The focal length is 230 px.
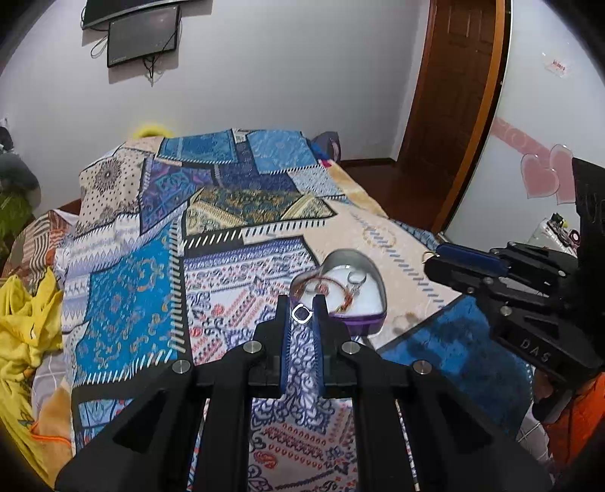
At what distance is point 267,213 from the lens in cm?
35.2

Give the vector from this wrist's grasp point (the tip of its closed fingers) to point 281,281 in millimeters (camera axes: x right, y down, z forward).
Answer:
(-26, 10, 148)

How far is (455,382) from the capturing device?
163 millimetres

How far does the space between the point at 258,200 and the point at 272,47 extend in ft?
4.197

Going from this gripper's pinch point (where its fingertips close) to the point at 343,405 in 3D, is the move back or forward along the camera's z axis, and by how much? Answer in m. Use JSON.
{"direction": "forward", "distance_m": 0.035}

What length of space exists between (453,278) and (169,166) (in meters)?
0.599

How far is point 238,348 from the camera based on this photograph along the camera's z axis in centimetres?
7.7

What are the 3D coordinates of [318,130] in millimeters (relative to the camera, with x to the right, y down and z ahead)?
(117, -853, 1591)

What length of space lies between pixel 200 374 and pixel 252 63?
149.7 cm

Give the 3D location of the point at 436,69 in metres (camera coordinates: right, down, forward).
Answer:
(1.123, -1.460, 1.285)

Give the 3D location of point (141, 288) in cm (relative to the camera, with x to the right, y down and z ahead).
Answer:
(-19.1, 5.3, 22.4)

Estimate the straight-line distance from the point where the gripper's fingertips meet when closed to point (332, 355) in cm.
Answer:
5.5

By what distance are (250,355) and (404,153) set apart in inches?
91.87

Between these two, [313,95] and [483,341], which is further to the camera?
[313,95]

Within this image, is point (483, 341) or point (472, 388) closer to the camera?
point (472, 388)

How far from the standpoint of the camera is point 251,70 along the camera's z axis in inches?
42.17

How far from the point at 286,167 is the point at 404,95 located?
1.804 meters

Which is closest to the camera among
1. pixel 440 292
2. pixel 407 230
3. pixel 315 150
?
pixel 440 292

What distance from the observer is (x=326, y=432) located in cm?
14.6

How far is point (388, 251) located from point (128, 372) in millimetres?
355

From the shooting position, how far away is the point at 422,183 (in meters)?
1.868

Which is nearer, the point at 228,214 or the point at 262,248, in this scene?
the point at 262,248

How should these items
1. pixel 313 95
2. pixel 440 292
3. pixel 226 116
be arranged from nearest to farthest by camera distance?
pixel 440 292 → pixel 226 116 → pixel 313 95

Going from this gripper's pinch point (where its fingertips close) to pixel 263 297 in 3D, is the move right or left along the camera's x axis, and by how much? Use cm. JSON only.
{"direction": "left", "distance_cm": 4.5}

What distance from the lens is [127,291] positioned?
245 mm

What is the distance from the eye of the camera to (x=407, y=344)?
204 mm

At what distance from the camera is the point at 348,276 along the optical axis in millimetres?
258
